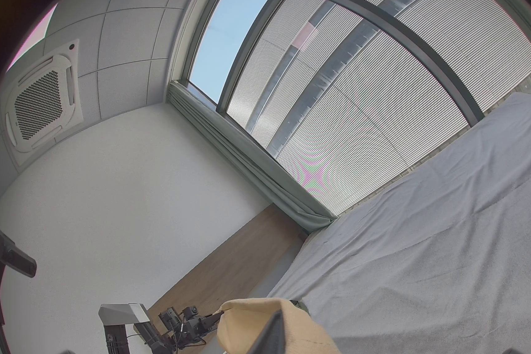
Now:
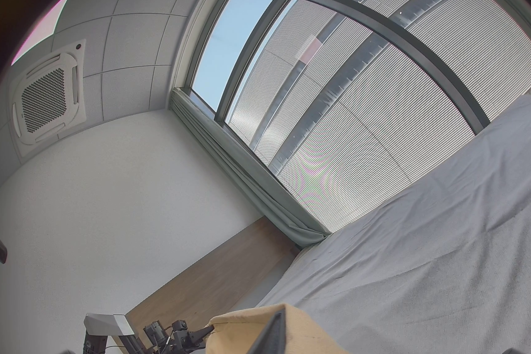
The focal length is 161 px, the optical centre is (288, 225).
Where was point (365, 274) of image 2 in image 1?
[377, 250]
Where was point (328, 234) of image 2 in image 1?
[334, 218]
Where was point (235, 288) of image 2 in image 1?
[252, 273]
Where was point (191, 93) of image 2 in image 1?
[189, 85]
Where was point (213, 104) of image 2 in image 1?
[213, 96]
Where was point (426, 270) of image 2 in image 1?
[428, 243]
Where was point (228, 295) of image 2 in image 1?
[246, 280]
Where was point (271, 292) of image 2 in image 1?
[286, 275]
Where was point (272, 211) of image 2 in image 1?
[280, 198]
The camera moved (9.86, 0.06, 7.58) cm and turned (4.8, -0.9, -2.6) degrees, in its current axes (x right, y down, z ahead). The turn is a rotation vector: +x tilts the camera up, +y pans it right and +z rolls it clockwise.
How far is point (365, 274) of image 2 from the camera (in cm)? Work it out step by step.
Match in image 1: (377, 250)
Lens distortion: too large to triangulate
Depth ≈ 45.9 cm
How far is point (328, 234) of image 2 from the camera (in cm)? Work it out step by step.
Match in image 1: (334, 218)
Lens distortion: small
Without the rotation = (334, 218) rotated by (-4.8, 0.9, 2.6) degrees = (337, 234)
Parallax in x = 337 − 328 = 9 px, too small to triangulate
Depth ≈ 129.0 cm
